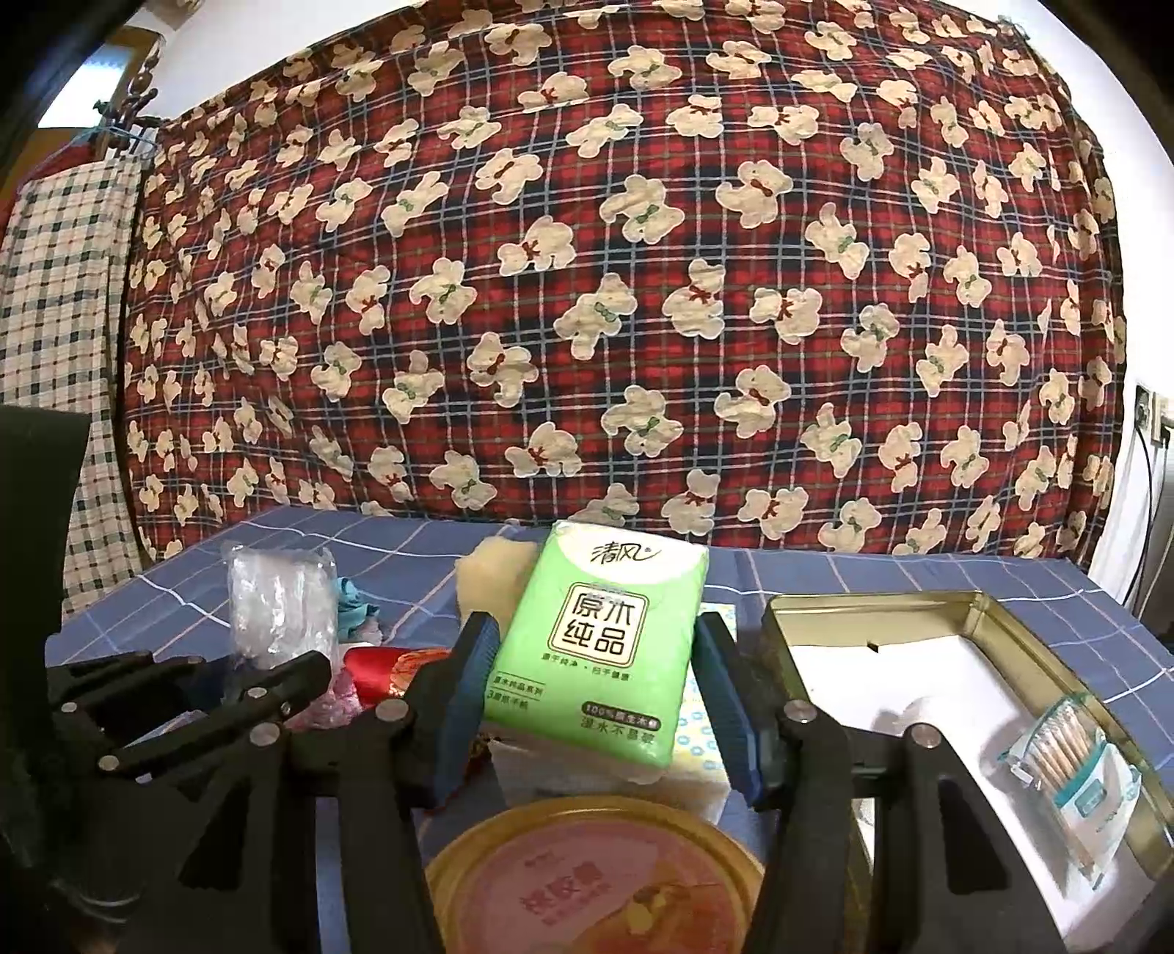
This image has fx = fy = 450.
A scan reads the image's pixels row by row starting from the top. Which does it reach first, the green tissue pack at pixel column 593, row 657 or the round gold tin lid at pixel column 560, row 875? the green tissue pack
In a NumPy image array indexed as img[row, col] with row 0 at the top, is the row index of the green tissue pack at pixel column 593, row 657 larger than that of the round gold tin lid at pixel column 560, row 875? no
